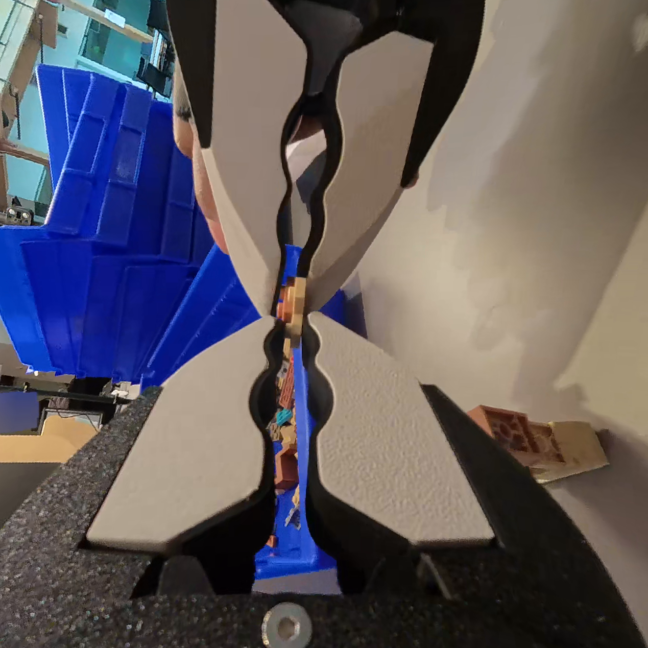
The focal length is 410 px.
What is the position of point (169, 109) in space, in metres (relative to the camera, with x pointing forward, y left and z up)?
(0.439, 0.165, 0.226)

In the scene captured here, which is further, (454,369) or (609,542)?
(454,369)

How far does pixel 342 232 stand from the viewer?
0.135 meters

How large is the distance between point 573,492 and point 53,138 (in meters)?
0.568

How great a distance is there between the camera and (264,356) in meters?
0.104

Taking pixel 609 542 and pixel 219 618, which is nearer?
pixel 219 618

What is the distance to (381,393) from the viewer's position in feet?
0.305

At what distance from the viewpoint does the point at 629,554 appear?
142 millimetres

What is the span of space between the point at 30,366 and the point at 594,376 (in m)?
0.568

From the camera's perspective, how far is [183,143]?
16.7cm

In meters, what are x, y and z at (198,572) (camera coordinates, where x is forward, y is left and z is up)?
(0.055, 0.018, -0.035)

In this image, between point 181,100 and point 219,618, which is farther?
point 181,100

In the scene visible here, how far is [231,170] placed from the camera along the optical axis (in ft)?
0.408

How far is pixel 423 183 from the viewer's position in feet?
0.903

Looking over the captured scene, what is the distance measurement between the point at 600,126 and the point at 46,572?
0.770 feet

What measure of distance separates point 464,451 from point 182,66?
12.3cm

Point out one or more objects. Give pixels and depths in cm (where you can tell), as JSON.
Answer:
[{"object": "blue bin", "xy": [279, 559]}, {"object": "small tan plate", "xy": [296, 310], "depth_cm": 12.8}]

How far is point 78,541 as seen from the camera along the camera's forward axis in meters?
0.058
